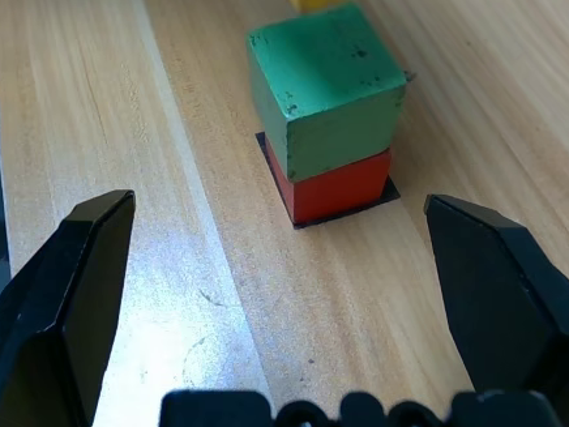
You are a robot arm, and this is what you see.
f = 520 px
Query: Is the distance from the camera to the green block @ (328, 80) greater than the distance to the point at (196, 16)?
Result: No
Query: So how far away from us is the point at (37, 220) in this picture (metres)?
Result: 0.224 m
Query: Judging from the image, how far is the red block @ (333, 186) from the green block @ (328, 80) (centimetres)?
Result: 5.0 cm
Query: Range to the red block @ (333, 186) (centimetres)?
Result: 20.0 cm
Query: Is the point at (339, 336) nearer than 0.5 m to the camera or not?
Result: Yes
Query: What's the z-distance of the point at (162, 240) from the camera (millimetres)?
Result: 220 mm
